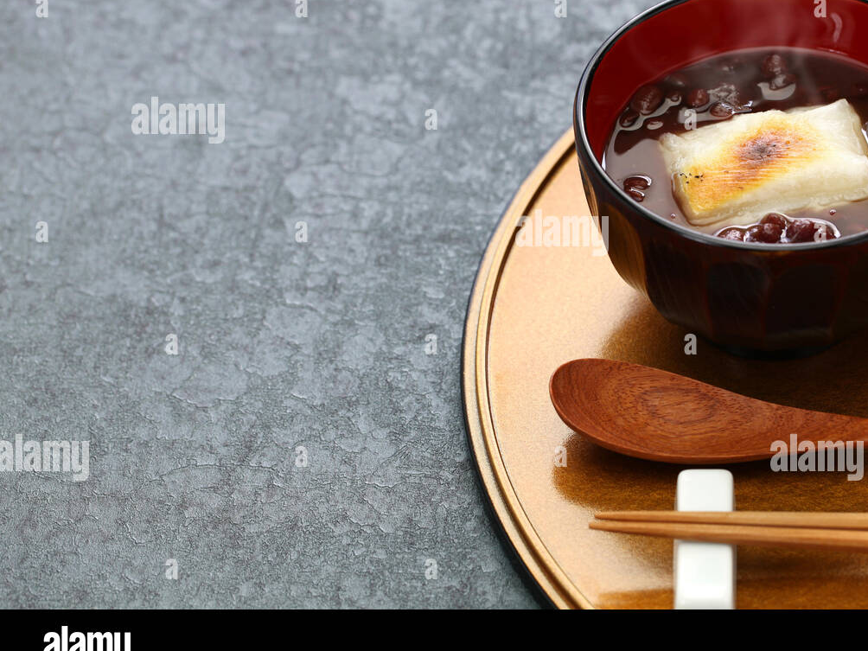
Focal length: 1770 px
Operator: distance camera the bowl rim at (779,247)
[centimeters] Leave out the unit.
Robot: 46.8
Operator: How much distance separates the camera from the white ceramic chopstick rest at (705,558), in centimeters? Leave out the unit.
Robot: 46.8
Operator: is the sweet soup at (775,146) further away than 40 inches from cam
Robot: No.
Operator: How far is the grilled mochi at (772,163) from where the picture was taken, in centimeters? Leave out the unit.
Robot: 50.9
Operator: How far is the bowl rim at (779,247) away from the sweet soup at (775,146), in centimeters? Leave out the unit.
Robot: 5.5
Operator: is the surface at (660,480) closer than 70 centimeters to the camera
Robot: Yes.
